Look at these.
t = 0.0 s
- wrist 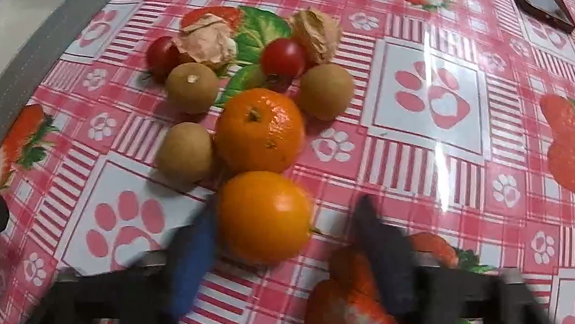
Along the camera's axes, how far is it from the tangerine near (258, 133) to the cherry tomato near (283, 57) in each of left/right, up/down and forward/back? Right 0.009 meters, then up 0.036 meters, then forward 0.034 meters.
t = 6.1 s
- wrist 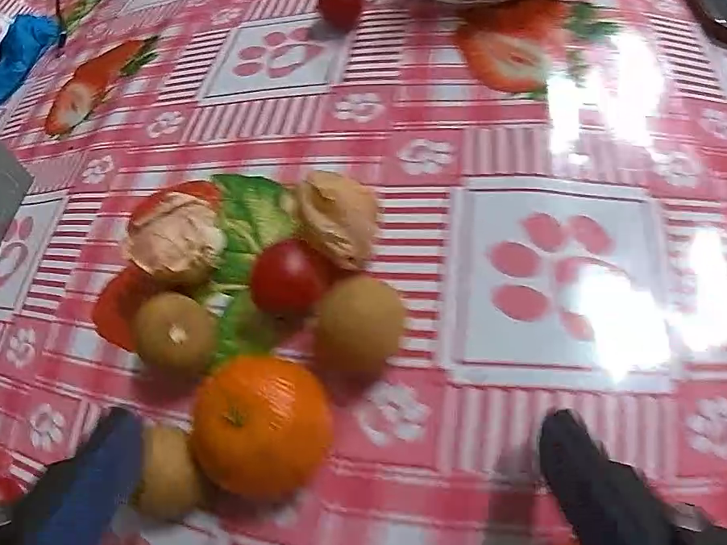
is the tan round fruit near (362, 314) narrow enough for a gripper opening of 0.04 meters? Yes.
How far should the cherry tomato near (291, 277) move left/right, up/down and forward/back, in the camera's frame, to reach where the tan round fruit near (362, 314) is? Right 0.020 meters, then down 0.009 meters, then back 0.016 meters.
